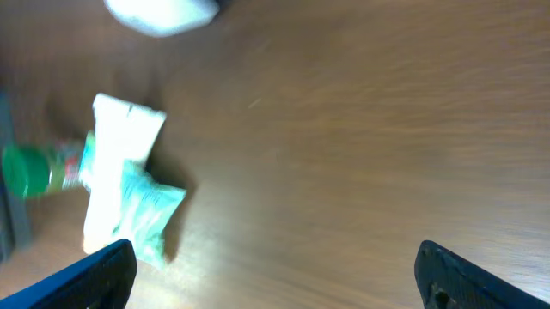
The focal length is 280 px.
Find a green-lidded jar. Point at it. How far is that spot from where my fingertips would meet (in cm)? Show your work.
Where the fingertips would meet: at (271, 255), depth ≈ 9.5 cm
Green-lidded jar: at (39, 167), depth ≈ 35.1 cm
Ahead = object depth - fingertip depth = 35.1 - 9.5 = 25.6 cm
Right of the fingertips ≈ -29.7 cm
Down from the fingertips ≈ -1.7 cm
Total distance = sqrt(ahead^2 + right^2 + down^2) = sqrt(25.6^2 + (-29.7)^2 + (-1.7)^2) = 39.2 cm
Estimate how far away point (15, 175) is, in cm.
36.2
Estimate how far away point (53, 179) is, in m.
0.364
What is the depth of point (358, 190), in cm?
24.1
